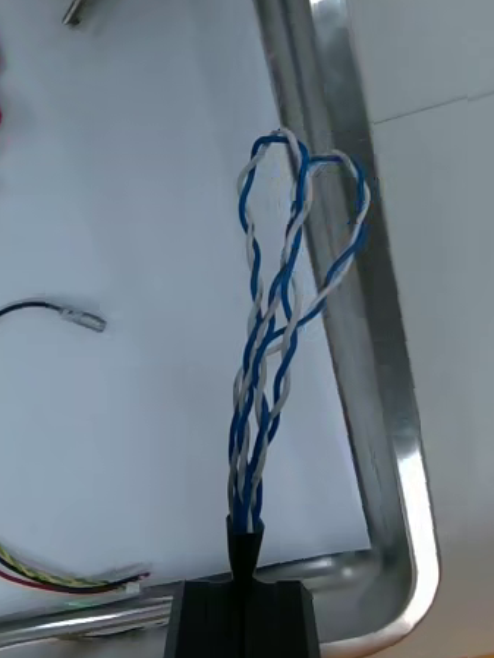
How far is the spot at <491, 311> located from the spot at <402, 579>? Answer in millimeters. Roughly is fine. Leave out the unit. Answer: 111
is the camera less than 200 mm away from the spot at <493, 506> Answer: No
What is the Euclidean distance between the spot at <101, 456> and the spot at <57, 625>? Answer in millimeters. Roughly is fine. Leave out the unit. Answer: 84
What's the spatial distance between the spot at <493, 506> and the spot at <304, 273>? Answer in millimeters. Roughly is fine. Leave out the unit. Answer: 131
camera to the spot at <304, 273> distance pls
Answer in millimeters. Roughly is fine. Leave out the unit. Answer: 221
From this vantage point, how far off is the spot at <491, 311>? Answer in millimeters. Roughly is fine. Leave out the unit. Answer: 226
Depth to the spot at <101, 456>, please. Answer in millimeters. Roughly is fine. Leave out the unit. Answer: 241
